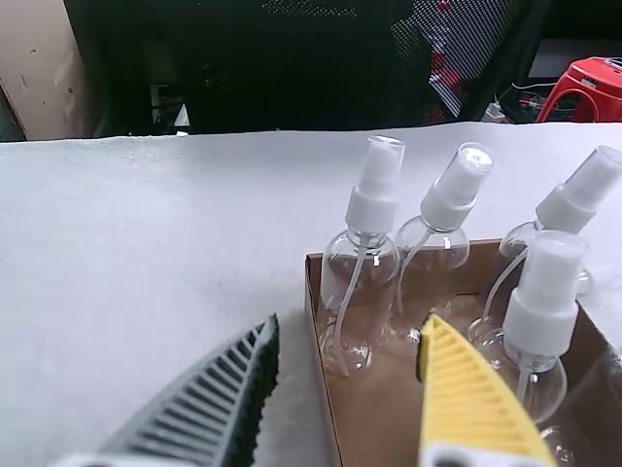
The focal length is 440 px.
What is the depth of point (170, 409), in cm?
8.6
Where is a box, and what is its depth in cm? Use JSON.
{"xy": [372, 413], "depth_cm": 26.9}
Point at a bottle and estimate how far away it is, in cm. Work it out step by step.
Location: (362, 257)
Endpoints: (325, 252), (398, 260)
Size in the image = sqrt((398 - 325)**2 + (260 - 252)**2) = 73 px
True size ~ 3.9 cm
Distance from the camera = focal length * true size / size in the image = 440 * 3.9 / 73 = 23.5 cm
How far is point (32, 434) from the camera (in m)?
0.254
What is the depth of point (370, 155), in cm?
19.8
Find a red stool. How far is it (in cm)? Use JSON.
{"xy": [593, 78], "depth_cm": 149.1}
